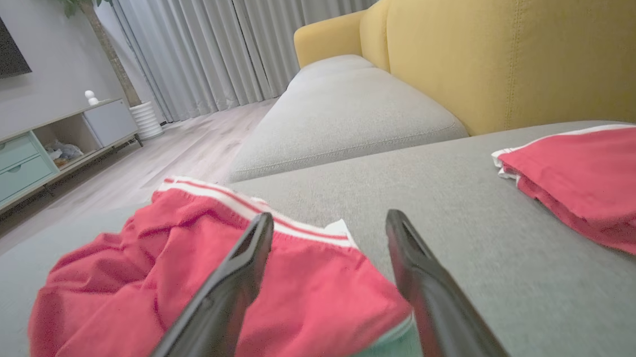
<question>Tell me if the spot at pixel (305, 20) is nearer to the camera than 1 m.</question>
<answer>no</answer>
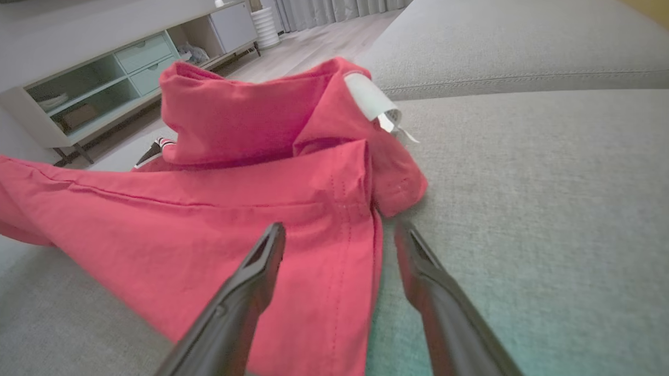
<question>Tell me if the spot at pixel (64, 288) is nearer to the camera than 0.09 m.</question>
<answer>no</answer>
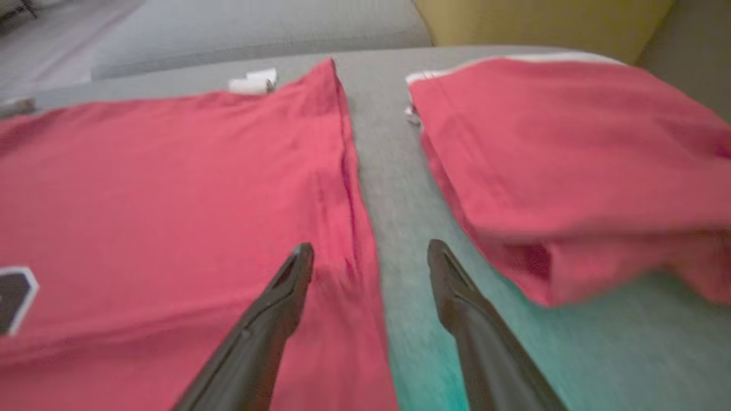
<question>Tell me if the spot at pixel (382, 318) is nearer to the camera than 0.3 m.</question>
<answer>yes</answer>
